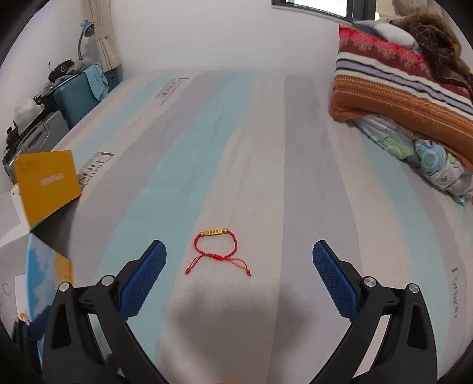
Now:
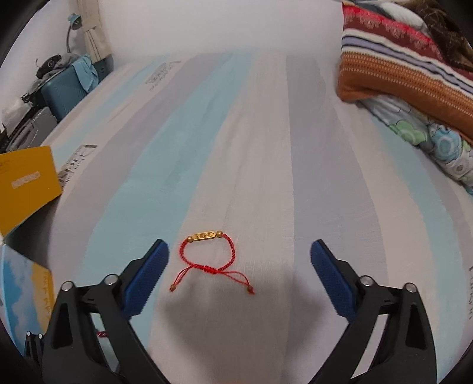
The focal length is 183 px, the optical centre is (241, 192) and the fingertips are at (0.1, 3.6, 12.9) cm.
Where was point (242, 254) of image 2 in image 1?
[243, 246]
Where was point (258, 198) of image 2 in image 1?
[256, 205]
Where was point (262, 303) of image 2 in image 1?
[257, 284]
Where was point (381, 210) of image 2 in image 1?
[360, 217]
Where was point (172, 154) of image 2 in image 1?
[185, 166]
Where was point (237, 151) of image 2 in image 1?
[241, 165]
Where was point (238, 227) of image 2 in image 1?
[240, 226]
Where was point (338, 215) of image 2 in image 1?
[321, 220]
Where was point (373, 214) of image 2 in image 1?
[351, 220]
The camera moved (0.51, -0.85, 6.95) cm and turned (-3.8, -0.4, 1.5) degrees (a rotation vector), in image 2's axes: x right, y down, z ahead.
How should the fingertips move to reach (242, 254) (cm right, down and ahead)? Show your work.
In image 1: (243, 246)
Lens distortion: small
Corrected for the turn = (243, 246) rotated by (3.8, 0.4, -1.5) degrees = (245, 233)
Parallax in y = 233 − 254 = -21 px
Pixels from centre = 233 − 192 = 41 px
Depth = (focal length × move down − pixels from centre × move ahead) ÷ parallax = (183 × (-0.85) − 41 × 6.95) ÷ (-21) = (-155.55 − 284.95) ÷ (-21) = -440.5 ÷ (-21) = 21.0 cm
Right of the camera ≈ 0.1 cm
Down from the camera ≈ 7.4 cm
From the fingertips = (right, down, depth) − fingertips = (0.1, 7.4, 21.0) − (0.1, 3.6, 12.9) = (0.0, 3.8, 8.1) cm
Is that point where the fingertips would close? no
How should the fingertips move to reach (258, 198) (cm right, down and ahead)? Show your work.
In image 1: (256, 205)
Lens distortion: small
Corrected for the turn = (256, 205) rotated by (3.8, 0.4, -1.5) degrees = (257, 192)
Parallax in y = 192 − 198 = -6 px, too small to triangulate
Depth by eye ≈ 25.9 cm
Right of the camera = (x − centre x) × depth ÷ focal length = (258 − 241) × 25.9 ÷ 183 = 2.4 cm
Down from the camera = (y − centre y) × depth ÷ focal length = (198 − 192) × 25.9 ÷ 183 = 0.8 cm
From the fingertips = (right, down, depth) − fingertips = (2.4, 0.8, 25.9) − (0.1, 3.6, 12.9) = (2.3, -2.8, 13.0) cm
Is that point where the fingertips would close? no
